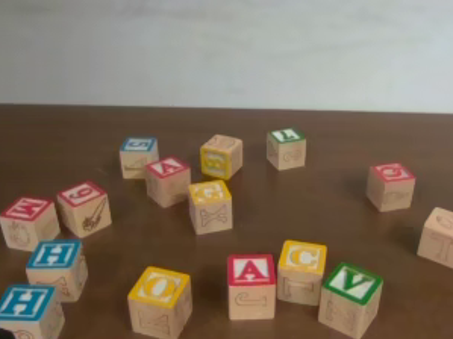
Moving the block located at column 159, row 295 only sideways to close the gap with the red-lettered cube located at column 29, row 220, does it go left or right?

left

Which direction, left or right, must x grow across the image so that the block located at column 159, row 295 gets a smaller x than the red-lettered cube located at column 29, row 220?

left

